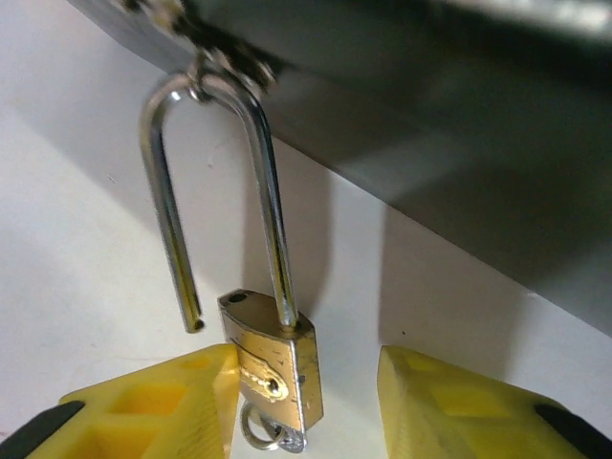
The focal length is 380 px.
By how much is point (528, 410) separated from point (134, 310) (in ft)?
0.388

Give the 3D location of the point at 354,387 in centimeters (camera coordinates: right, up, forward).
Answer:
(1.4, -4.3, 10.0)

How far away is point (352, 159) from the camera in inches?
3.40

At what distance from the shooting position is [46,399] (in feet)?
0.445

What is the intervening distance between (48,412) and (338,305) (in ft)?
0.227

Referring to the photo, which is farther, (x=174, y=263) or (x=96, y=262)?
(x=96, y=262)

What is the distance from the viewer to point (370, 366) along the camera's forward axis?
100mm

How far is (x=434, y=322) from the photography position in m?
0.096

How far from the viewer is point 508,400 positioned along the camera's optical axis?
0.215 feet

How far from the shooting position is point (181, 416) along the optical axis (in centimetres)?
6.1

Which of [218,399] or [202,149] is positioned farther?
[202,149]

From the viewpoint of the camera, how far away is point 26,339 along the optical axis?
0.145 meters

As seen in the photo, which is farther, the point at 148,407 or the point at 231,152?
the point at 231,152

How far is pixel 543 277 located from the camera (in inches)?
3.02

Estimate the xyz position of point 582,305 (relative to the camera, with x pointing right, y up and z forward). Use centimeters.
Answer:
(5.8, -1.6, 7.7)

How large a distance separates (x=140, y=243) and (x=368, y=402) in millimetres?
94

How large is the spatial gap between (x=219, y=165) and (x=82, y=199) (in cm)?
6.4
